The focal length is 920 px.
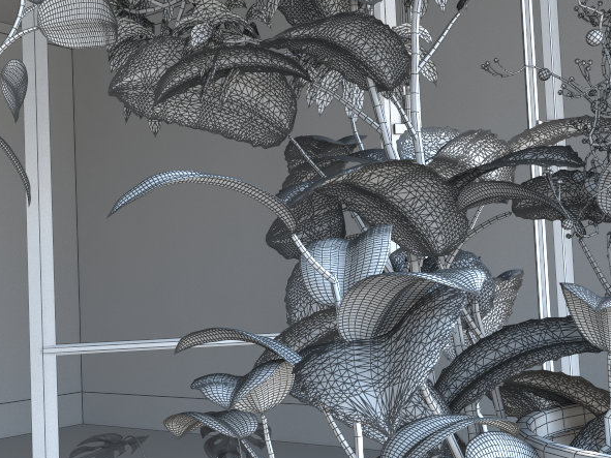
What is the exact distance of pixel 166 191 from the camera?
8.39 metres

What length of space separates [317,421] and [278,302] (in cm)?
102

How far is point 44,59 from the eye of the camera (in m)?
1.90

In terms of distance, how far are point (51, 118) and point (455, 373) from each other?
831cm

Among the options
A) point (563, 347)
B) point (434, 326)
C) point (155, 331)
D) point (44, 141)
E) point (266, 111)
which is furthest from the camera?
point (155, 331)

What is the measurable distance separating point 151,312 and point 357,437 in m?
7.81

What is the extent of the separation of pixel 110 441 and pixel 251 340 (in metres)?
1.33

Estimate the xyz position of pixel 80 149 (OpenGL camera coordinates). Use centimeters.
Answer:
(-226, 80, -911)

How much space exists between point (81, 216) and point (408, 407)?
8.35 metres

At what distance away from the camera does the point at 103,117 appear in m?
8.92

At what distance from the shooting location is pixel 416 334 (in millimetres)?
720

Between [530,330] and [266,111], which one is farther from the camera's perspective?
[266,111]

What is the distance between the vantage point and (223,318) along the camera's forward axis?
795cm

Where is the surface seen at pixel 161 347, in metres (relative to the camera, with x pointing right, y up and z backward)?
(-0.30, -0.25, -1.91)

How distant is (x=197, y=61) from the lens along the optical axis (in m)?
1.37

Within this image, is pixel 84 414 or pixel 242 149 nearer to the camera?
pixel 242 149

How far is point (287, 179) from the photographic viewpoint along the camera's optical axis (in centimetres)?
155

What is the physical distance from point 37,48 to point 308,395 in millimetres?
1391

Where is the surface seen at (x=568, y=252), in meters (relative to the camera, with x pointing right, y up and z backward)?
(0.76, -0.07, -2.69)

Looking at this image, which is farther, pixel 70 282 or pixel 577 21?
pixel 70 282

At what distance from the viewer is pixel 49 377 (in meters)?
1.86

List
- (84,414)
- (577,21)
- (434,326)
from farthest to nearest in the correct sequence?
(84,414)
(577,21)
(434,326)

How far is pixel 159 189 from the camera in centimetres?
845
